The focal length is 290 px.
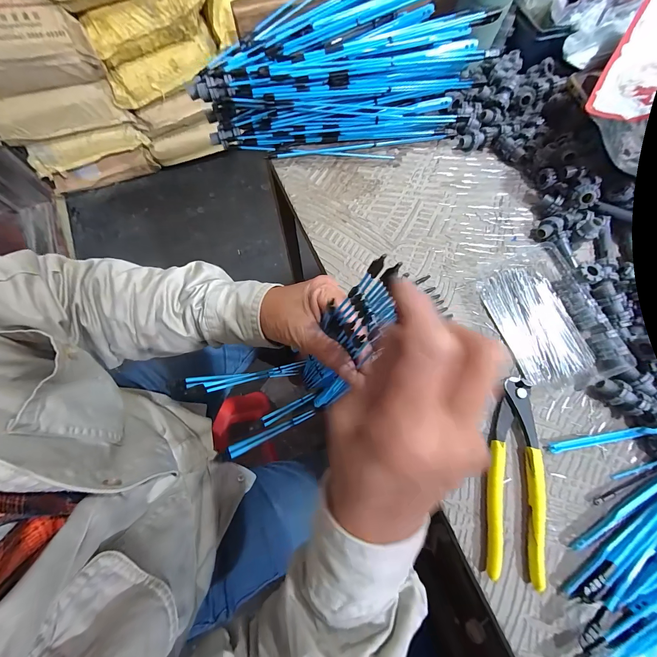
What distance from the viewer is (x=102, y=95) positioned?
1005 millimetres

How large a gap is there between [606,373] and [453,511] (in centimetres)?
20.6

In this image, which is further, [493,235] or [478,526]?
[493,235]

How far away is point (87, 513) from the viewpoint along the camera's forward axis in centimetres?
17.5

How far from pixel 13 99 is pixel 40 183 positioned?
0.290 m

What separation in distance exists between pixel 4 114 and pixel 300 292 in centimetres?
141.5

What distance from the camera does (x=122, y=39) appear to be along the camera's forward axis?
0.924 metres

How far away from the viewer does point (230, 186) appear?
128.2cm

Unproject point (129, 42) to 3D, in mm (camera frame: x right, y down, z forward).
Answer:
(-645, -926, 935)

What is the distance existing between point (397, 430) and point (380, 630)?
0.143 metres

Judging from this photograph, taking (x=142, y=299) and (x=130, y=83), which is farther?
(x=130, y=83)

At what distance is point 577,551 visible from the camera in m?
0.244

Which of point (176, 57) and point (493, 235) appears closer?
point (493, 235)

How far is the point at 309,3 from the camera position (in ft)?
1.091

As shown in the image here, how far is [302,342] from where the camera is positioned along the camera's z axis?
22.8 centimetres

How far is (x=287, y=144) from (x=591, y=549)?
51.8 cm

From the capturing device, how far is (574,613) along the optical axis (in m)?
0.232

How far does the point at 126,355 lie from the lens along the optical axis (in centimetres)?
30.1

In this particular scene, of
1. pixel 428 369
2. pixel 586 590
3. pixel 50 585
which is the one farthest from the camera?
pixel 586 590

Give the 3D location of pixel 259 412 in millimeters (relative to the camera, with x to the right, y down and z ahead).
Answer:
(-209, 254, 875)

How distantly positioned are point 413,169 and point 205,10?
3.864ft

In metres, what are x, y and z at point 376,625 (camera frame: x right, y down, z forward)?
(0.028, 0.171, 0.167)

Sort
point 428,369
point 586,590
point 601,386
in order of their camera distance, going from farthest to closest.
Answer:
point 601,386, point 586,590, point 428,369
